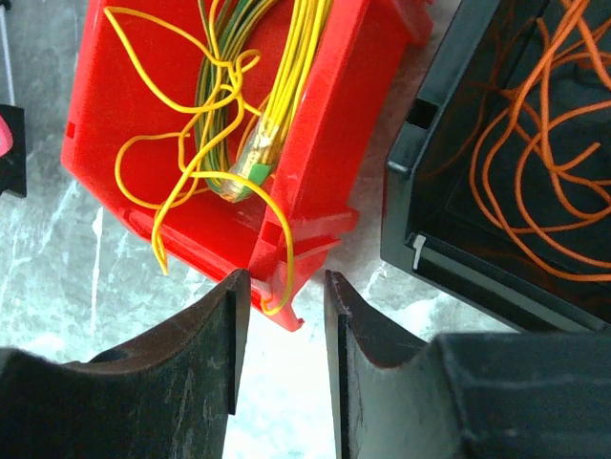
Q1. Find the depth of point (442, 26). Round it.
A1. ~18 cm

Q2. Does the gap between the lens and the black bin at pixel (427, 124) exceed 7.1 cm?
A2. yes

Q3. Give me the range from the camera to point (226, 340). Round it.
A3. ~10 cm

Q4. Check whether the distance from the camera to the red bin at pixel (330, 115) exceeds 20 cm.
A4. no

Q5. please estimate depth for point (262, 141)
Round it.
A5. ~14 cm

